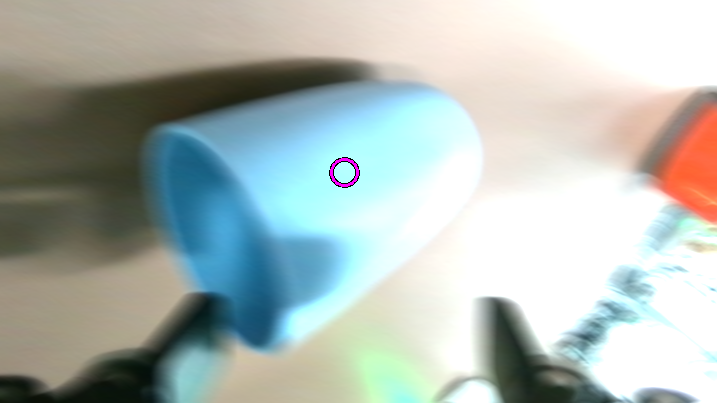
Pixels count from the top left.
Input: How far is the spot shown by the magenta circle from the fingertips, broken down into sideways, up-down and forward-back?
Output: left 0.2 cm, up 5.2 cm and back 0.5 cm
